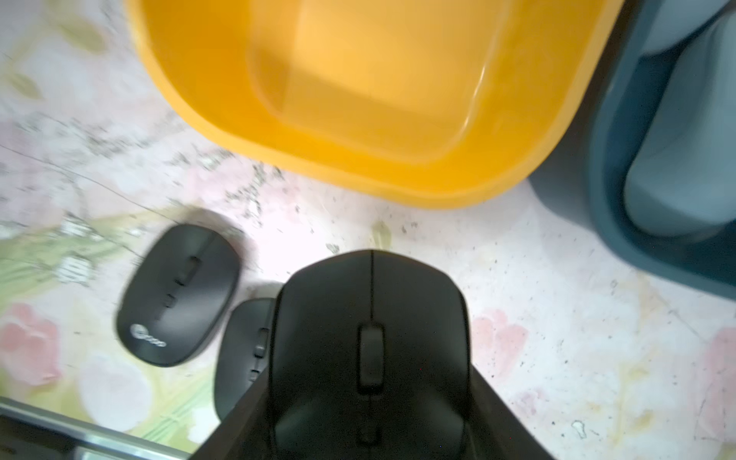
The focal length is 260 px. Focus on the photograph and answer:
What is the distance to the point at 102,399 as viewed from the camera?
0.678 feet

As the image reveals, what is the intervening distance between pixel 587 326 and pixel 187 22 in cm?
28.6

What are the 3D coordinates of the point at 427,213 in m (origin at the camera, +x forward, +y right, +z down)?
(0.170, 0.042, -0.009)

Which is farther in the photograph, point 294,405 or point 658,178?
point 658,178

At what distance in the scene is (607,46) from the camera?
9.1 centimetres

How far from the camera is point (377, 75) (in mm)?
150

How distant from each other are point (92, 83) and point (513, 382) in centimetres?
34.0

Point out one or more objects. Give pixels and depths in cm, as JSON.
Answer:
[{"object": "small black oval computer mouse", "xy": [370, 318], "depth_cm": 6.8}, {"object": "open yellow plastic bin", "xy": [358, 100], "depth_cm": 15.3}]

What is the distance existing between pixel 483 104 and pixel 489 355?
162 millimetres

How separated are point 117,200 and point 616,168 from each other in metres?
0.320

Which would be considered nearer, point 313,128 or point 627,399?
point 313,128

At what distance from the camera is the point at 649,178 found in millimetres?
145

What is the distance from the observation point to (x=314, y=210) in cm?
17.0

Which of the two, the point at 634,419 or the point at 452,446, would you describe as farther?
the point at 634,419

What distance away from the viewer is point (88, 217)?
174 mm

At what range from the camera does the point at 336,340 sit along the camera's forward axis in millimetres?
67

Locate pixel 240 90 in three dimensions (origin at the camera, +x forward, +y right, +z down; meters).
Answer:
(0.138, -0.066, -0.068)

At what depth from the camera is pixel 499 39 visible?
0.142 meters
